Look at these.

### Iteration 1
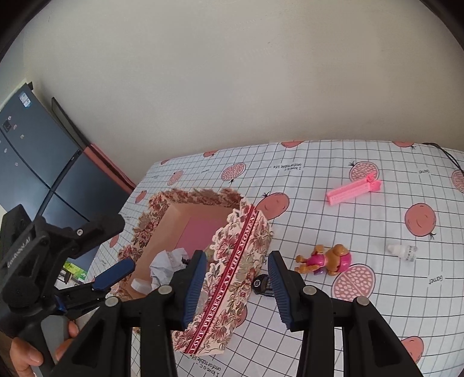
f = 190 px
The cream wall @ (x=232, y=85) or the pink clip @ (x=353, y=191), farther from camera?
cream wall
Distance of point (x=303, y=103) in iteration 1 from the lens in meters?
0.418

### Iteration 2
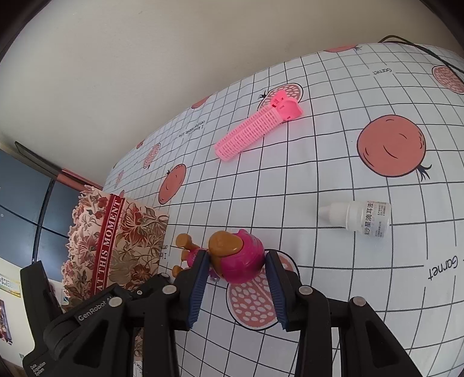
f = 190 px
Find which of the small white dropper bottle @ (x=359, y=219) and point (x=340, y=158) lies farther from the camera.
point (x=340, y=158)
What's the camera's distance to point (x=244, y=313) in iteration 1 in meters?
0.241
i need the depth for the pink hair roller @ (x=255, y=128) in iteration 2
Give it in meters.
0.187
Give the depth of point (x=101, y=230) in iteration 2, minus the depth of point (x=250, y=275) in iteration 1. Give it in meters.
-0.084
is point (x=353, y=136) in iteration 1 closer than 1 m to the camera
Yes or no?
Yes
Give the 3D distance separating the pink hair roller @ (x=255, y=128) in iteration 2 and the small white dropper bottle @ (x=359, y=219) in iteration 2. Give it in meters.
0.136
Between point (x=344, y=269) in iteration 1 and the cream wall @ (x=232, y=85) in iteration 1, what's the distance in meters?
0.505
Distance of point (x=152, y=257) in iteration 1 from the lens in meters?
0.360
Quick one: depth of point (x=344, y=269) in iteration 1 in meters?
0.195
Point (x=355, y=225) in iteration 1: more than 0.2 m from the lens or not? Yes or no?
Yes
